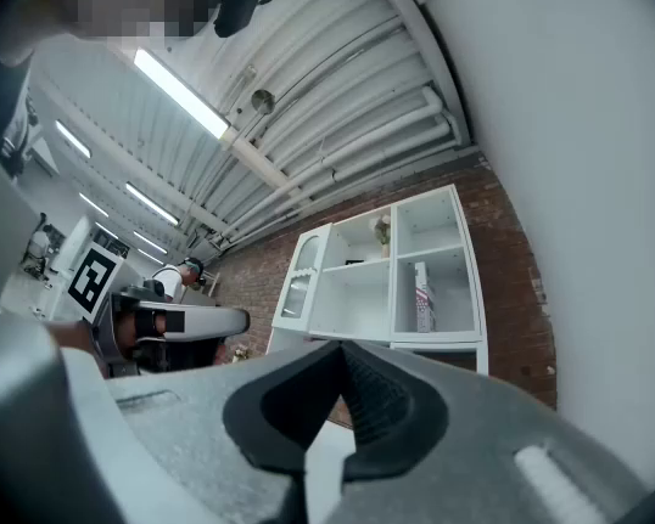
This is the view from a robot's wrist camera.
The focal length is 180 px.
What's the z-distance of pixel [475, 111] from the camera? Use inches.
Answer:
About 33 in
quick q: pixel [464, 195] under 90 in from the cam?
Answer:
Yes
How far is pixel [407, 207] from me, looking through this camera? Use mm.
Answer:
About 905 mm
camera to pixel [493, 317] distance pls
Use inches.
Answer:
About 26 in
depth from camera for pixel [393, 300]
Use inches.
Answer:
About 28 in
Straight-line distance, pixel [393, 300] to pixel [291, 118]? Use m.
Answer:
About 2.00 m
